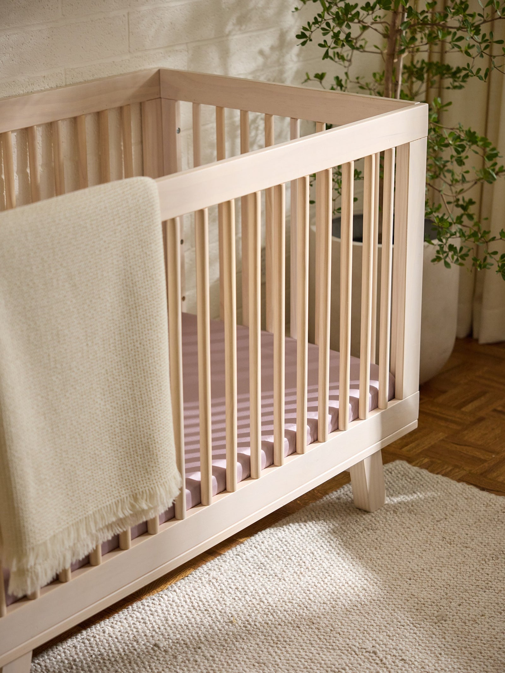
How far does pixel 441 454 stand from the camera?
6.52ft

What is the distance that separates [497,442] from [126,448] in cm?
122

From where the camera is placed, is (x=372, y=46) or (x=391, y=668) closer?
(x=391, y=668)

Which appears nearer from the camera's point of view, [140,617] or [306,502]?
[140,617]

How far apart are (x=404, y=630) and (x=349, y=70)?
158cm

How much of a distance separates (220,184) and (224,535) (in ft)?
1.92

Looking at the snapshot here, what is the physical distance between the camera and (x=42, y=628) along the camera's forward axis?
1.13 meters

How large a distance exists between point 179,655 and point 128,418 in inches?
19.9

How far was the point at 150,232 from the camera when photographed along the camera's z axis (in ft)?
3.45

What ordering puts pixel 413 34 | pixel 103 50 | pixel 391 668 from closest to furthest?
pixel 391 668 < pixel 103 50 < pixel 413 34

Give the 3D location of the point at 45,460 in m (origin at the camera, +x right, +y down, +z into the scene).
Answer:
(-0.25, 0.15, 1.01)

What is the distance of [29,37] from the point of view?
163cm

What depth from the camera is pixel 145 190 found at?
40.8 inches

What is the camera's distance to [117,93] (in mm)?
1756

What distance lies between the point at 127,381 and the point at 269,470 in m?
0.42

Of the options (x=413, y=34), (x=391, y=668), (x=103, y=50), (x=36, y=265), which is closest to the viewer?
(x=36, y=265)

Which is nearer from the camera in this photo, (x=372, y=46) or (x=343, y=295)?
(x=343, y=295)

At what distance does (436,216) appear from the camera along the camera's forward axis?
2.04 meters

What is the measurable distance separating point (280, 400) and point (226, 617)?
1.36 feet

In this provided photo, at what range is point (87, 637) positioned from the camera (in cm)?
141

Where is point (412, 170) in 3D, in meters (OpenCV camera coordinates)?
(0.29, -0.30, 1.48)

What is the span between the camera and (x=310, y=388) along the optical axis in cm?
158

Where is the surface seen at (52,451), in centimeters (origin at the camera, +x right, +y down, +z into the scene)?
(-25, 14, 102)
